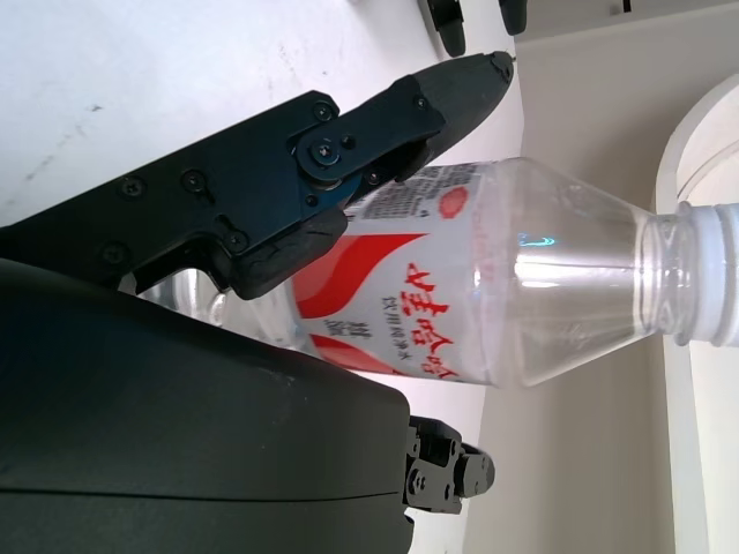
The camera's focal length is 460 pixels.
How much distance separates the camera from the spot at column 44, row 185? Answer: 11.9cm
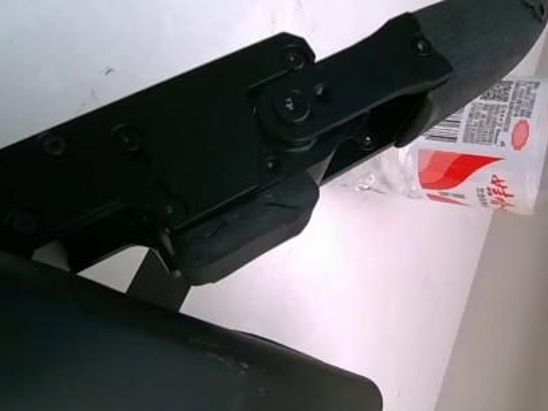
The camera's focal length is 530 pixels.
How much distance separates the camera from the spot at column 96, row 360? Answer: 5.8cm
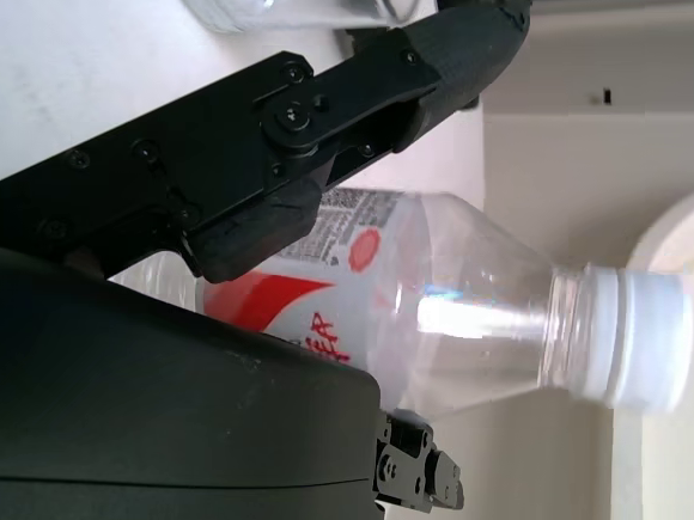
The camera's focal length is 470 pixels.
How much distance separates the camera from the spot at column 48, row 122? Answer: 13.7cm
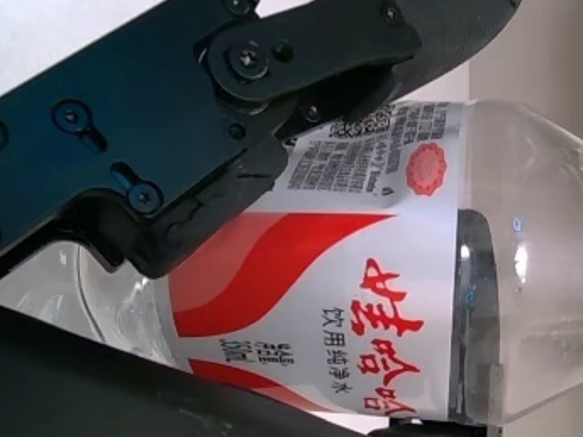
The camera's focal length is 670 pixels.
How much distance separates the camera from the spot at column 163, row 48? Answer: 8.2cm
